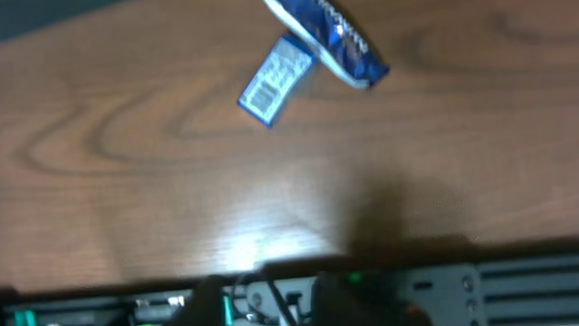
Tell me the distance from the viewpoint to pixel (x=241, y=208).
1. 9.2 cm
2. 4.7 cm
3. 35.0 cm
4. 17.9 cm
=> 3. 35.0 cm
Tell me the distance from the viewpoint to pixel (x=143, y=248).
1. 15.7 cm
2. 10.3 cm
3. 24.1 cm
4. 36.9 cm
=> 4. 36.9 cm
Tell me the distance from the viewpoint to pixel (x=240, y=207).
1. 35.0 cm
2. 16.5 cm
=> 1. 35.0 cm
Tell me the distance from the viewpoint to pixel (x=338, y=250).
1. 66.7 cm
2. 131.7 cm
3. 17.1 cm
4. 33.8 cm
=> 4. 33.8 cm
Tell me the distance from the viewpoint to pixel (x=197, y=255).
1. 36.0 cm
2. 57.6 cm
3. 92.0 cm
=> 1. 36.0 cm
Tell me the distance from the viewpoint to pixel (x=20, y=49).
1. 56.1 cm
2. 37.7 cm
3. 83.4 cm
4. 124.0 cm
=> 2. 37.7 cm
